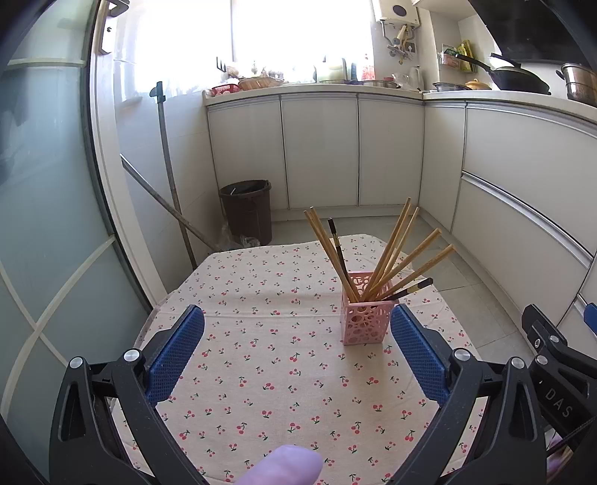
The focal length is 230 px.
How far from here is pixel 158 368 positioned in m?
0.062

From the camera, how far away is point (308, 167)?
1.192 m

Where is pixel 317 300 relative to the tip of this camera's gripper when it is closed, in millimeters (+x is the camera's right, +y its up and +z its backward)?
(37, -76, -307)

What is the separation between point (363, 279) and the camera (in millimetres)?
356

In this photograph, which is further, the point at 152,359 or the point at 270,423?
the point at 270,423

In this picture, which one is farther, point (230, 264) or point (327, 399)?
point (230, 264)

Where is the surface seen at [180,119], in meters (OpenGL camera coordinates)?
(-0.493, 0.517, -0.771)

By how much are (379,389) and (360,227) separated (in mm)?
1060

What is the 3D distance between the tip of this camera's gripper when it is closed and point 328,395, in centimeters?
22.9

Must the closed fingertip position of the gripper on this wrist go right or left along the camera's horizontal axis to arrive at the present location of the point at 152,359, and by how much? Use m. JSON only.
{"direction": "left", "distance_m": 0.053}

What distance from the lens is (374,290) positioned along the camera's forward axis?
325 mm

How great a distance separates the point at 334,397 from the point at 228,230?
3.173 ft

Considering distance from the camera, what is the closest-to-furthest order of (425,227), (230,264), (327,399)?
1. (327,399)
2. (230,264)
3. (425,227)

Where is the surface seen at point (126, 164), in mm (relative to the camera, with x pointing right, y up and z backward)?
(-427, 197, -429)

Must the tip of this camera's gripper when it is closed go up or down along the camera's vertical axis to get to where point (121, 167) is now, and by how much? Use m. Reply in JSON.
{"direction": "up", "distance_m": 0.193}

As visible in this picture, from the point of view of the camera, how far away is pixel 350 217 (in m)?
1.357

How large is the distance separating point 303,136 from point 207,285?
0.923 metres

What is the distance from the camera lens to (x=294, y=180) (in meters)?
1.228

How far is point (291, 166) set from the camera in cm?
118.8

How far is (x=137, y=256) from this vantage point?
1.354 ft

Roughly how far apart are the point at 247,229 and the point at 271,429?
0.916 meters

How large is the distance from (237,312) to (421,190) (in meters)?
1.270

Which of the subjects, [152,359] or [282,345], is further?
[282,345]

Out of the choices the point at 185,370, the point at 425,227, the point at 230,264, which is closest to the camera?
the point at 185,370

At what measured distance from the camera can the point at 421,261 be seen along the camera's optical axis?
94.2 cm

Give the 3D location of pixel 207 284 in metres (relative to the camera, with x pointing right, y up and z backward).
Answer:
(-0.213, -0.096, -0.504)

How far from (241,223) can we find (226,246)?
0.422ft
